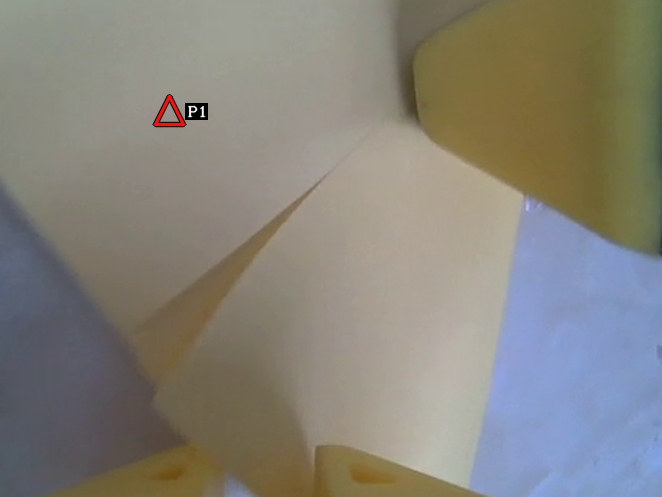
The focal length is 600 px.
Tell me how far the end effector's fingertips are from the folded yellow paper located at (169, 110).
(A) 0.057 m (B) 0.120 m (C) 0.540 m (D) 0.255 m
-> (A)
